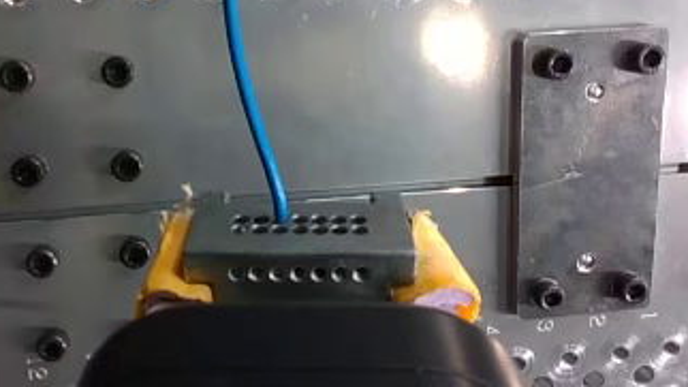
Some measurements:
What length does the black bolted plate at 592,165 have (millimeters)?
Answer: 99
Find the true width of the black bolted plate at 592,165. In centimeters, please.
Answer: 5.0
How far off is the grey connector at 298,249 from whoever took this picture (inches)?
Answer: 4.4
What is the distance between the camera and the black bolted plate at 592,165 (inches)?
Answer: 8.6
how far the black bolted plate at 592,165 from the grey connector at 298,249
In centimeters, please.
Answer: 14.8
